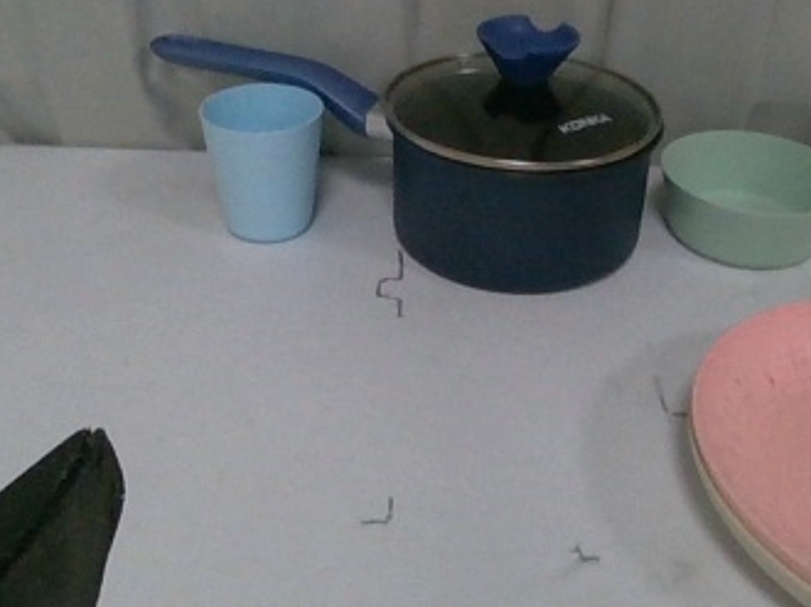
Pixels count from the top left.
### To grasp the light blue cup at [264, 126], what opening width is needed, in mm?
It's about 62 millimetres across.

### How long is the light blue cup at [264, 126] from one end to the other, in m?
around 0.103 metres

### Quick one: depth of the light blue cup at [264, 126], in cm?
The camera is 63.9 centimetres from the light blue cup at [264, 126].

